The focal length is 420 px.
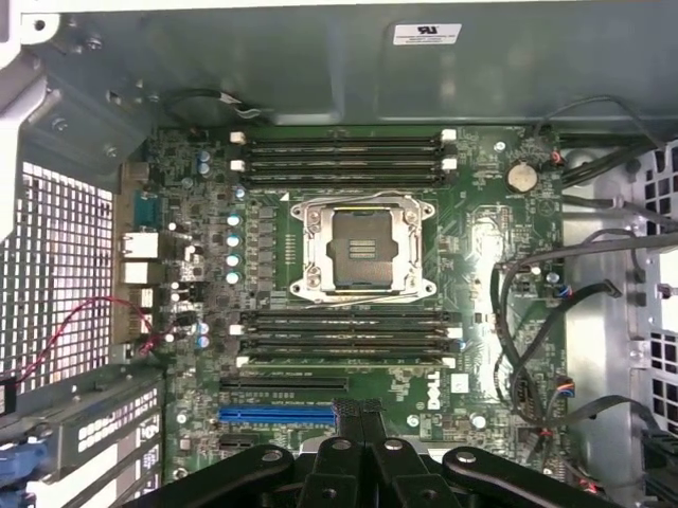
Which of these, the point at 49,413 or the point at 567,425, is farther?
the point at 567,425

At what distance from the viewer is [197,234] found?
1.006 feet

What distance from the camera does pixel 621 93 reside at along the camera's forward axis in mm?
256

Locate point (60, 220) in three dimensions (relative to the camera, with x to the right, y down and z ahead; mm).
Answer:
(-149, -21, 222)

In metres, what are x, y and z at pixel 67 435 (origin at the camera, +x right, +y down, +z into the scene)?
(-0.129, 0.084, 0.197)

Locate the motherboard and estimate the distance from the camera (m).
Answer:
(466, 265), 0.298 m

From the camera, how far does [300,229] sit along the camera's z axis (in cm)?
30.4

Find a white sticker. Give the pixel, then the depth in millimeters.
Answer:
[427,34], 195 millimeters

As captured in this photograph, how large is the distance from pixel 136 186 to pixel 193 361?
5.20 inches

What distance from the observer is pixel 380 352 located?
295 mm

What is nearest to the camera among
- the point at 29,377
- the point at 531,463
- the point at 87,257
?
the point at 29,377

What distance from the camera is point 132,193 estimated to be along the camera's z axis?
0.29 m

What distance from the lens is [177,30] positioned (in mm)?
184

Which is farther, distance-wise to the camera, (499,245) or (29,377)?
(499,245)

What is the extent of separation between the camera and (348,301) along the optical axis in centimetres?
29.7

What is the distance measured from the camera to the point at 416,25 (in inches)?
7.41

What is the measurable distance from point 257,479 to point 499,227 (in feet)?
0.84

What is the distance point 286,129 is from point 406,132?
0.287 feet

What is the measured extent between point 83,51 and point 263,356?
0.674 feet
